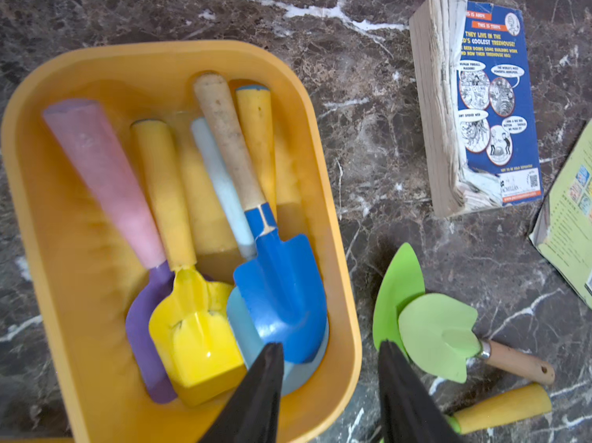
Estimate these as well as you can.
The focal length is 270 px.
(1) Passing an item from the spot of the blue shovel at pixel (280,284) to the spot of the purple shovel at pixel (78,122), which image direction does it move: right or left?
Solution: left
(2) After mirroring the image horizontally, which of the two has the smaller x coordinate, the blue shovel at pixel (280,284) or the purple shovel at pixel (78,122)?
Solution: the blue shovel
